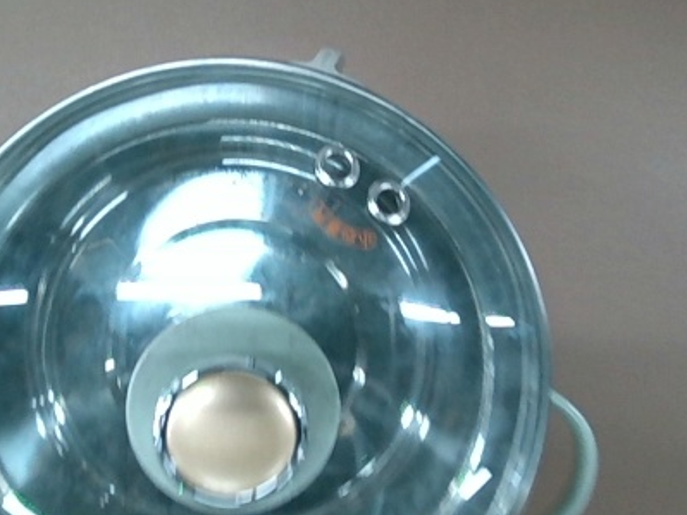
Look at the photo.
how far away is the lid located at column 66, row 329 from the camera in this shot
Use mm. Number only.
287
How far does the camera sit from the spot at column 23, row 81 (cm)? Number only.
35.8
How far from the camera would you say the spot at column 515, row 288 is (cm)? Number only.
26.4
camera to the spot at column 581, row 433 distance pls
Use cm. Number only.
28.6
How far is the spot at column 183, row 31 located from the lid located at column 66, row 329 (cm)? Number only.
18.1
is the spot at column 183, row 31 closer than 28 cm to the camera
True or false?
False.
